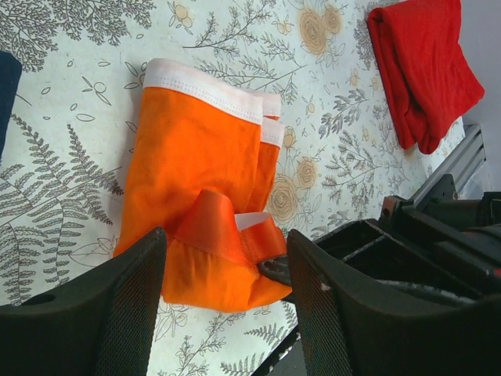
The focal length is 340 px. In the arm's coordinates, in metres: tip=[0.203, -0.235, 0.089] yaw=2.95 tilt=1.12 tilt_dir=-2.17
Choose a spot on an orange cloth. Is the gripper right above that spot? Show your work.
Orange cloth: pixel (209, 141)
Spot straight below the gripper: (190, 232)
Offset right in the image ≈ 0.023 m
Offset up in the image ≈ 0.054 m
Image right, in the arm's axes = (cos(yaw), sin(yaw)) = (cos(2.95), sin(2.95)) = (-0.982, 0.190)
Image up, in the arm's axes = (-sin(yaw), cos(yaw)) = (-0.190, -0.982)
Move = offset right * image right + offset up * image up = 0.023 * (-0.982, 0.190) + 0.054 * (-0.190, -0.982) = (-0.033, -0.049) m
New position = tip + move = (0.203, -0.235) + (-0.033, -0.049) = (0.170, -0.284) m
Length of the move = sqrt((-0.033)^2 + (-0.049)^2) = 0.059 m
Lined up (within 0.02 m)? 0.059 >= 0.02, so no
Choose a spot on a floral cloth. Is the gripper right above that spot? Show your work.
Floral cloth: pixel (287, 47)
Spot straight below the gripper: (190, 232)
Offset right in the image ≈ 0.129 m
Offset up in the image ≈ 0.165 m
Image right, in the arm's axes = (cos(yaw), sin(yaw)) = (cos(2.95), sin(2.95)) = (-0.982, 0.190)
Image up, in the arm's axes = (-sin(yaw), cos(yaw)) = (-0.190, -0.982)
Move = offset right * image right + offset up * image up = 0.129 * (-0.982, 0.190) + 0.165 * (-0.190, -0.982) = (-0.158, -0.138) m
New position = tip + move = (0.203, -0.235) + (-0.158, -0.138) = (0.045, -0.373) m
Length of the move = sqrt((-0.158)^2 + (-0.138)^2) = 0.210 m
Lined up (within 0.02 m)? 0.210 >= 0.02, so no
